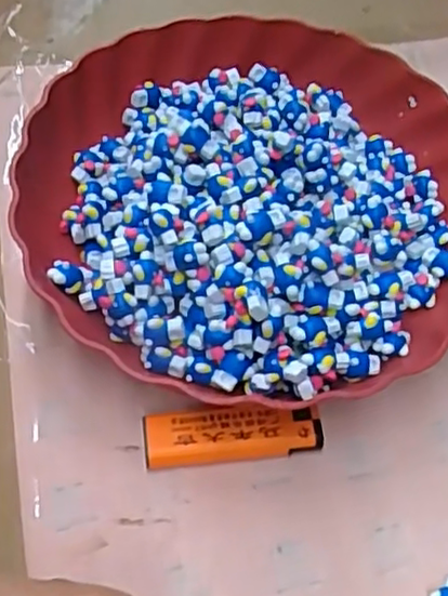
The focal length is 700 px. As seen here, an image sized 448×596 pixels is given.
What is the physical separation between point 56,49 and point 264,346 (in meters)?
0.278

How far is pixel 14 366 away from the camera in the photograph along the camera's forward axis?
0.338m

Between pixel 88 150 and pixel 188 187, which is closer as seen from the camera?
pixel 188 187

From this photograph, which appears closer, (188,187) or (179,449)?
(179,449)

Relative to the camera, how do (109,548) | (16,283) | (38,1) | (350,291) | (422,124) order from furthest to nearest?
(38,1) → (422,124) → (16,283) → (350,291) → (109,548)

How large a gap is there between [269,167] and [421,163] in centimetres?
10.9

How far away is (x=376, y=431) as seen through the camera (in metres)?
0.332

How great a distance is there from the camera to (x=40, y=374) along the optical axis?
0.339 m

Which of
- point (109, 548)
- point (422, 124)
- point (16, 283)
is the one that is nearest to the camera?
point (109, 548)

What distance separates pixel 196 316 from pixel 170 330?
0.021 metres

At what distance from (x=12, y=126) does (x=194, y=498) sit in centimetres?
25.5

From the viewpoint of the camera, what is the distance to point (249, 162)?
1.146ft

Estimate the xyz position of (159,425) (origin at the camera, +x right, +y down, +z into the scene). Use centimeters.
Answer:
(-2.9, 5.7, 31.3)

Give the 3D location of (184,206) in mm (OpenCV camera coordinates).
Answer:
(-19, -45, 339)

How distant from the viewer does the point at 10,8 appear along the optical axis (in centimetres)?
49.2

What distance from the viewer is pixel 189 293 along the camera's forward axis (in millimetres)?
333

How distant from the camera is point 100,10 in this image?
50.2 cm

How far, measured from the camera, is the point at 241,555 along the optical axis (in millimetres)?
298

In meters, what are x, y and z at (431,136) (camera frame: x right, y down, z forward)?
(0.121, -0.094, 0.406)

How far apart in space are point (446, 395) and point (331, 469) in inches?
2.90

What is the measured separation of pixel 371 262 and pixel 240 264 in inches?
2.78

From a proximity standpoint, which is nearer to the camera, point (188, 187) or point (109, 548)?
point (109, 548)

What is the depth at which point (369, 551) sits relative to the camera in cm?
30.4
